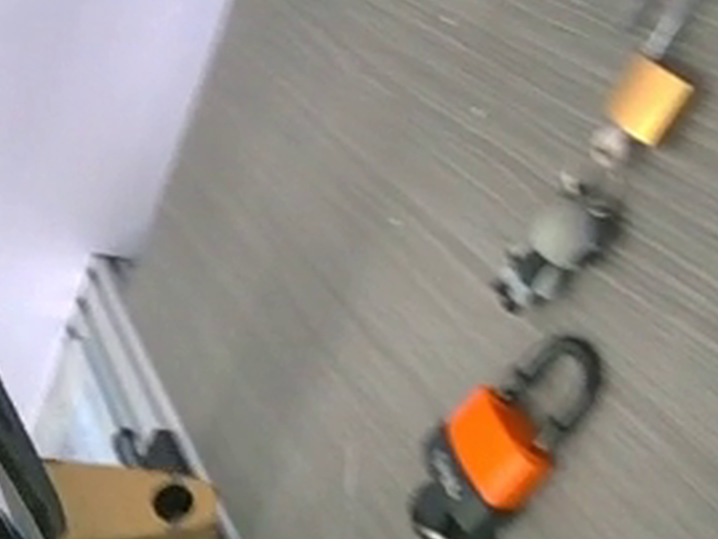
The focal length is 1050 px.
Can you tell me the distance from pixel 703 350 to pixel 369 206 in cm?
19.1

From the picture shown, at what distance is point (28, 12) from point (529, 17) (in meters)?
0.347

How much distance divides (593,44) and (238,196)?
275mm

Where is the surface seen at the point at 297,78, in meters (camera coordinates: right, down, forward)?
(-0.034, -0.105, 0.572)

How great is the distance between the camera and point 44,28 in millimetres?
642

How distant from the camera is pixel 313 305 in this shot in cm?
56.2

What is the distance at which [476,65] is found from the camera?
0.457 m

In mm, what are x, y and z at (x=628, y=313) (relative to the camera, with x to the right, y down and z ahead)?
(94, 15, 398)

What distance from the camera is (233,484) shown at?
63.3 cm

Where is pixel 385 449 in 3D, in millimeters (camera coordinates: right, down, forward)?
(11, 84, 514)

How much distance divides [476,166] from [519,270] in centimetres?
5.1

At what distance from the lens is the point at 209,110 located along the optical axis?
0.660 meters

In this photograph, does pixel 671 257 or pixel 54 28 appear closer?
pixel 671 257

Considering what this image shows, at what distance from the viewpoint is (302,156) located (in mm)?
571

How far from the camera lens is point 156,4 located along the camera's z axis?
2.179 feet

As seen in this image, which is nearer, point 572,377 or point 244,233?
point 572,377

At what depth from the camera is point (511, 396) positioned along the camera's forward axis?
0.443 meters

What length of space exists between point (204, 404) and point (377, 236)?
21.0cm

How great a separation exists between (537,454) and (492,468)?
0.018 m

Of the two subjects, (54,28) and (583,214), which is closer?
(583,214)

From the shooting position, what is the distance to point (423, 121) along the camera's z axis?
1.601 feet
